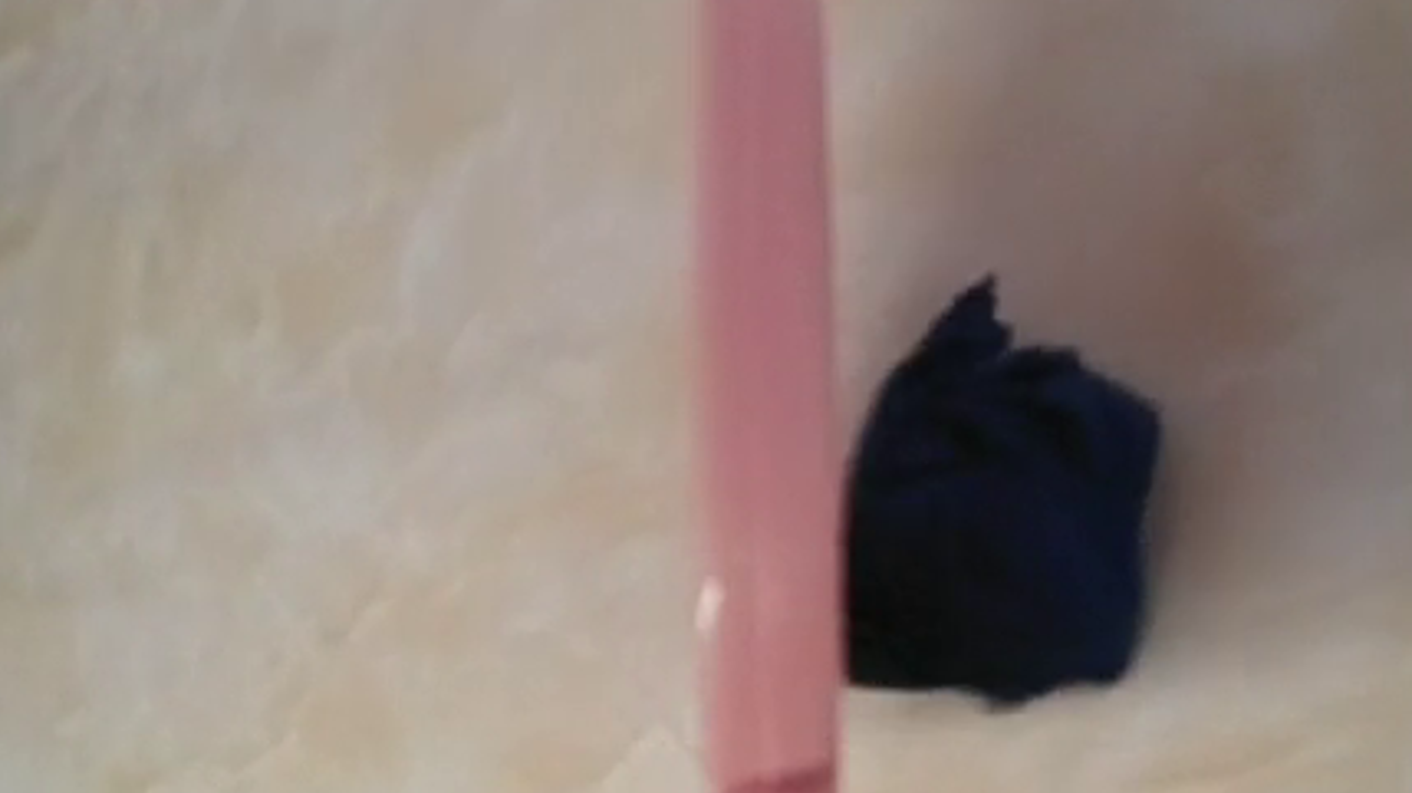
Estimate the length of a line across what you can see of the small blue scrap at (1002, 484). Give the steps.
Physical size ≈ 4.9 cm
Edges: (984, 698), (1014, 351)
Size in the image = √((1014 - 984)² + (698 - 351)²) = 348 px
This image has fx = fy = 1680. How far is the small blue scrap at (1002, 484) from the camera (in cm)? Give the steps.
Depth = focal length · physical size / size in the image = 1680 · 4.9 / 348 = 23.7 cm
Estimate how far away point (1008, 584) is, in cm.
22.2
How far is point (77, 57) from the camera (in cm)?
36.2
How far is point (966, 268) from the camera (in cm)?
24.9
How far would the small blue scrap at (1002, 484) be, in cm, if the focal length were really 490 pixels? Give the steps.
Depth = focal length · physical size / size in the image = 490 · 4.9 / 348 = 6.9 cm
